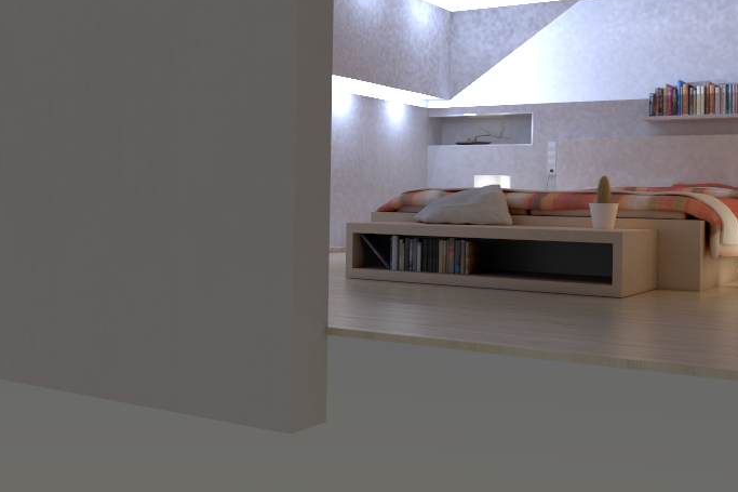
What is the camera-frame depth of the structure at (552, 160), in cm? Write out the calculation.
Edge pixels: (552, 141), (551, 175)
Real size across the view ≈ 30.2 cm
Size in pixels = √((552 - 551)² + (175 - 141)²) = 34 px
Focal length ≈ 960 px
Depth = focal length · real size / size in pixels = 960 · 30.2 / 34 = 852.7 cm
